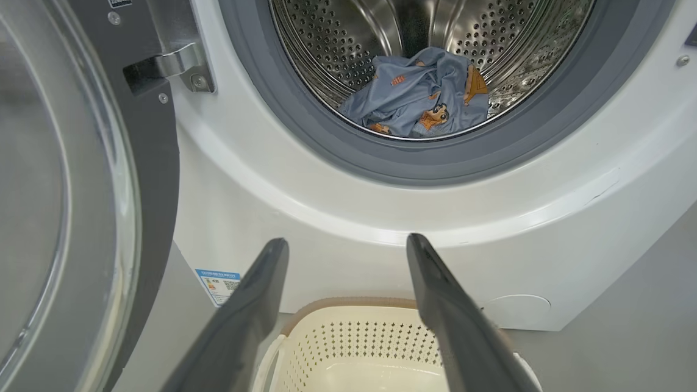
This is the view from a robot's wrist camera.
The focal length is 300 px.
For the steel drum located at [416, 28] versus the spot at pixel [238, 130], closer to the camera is the spot at pixel [238, 130].
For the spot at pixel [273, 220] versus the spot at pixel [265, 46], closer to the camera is the spot at pixel [265, 46].
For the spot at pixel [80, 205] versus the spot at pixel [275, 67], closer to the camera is the spot at pixel [80, 205].
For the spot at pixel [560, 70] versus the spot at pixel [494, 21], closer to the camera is the spot at pixel [560, 70].
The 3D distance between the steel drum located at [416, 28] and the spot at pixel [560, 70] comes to 30.3 centimetres.
